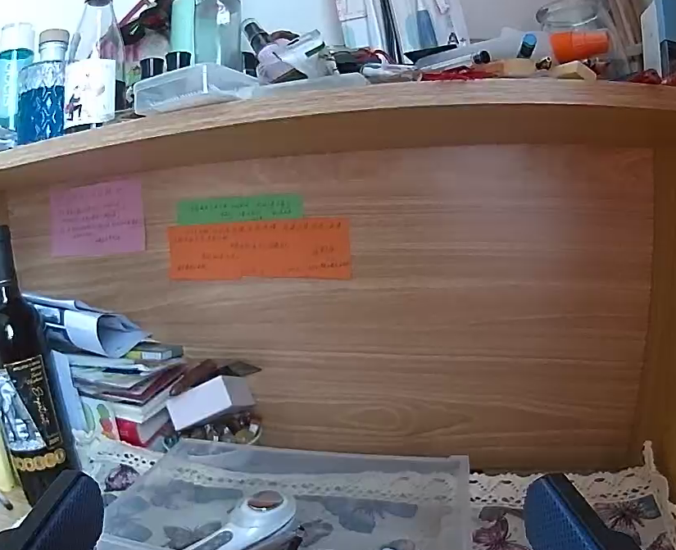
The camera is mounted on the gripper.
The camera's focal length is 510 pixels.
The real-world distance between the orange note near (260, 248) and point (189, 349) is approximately 5.8 inches.
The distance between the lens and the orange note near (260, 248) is 20.8 inches.
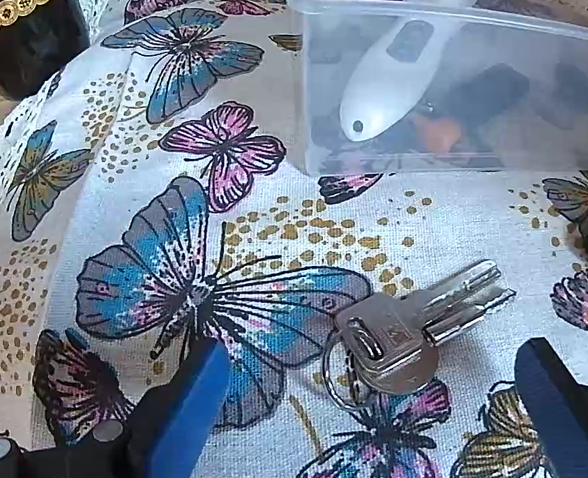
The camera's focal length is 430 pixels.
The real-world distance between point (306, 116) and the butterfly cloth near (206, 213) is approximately 1.9 inches.
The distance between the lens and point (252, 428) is 4.4 inches.
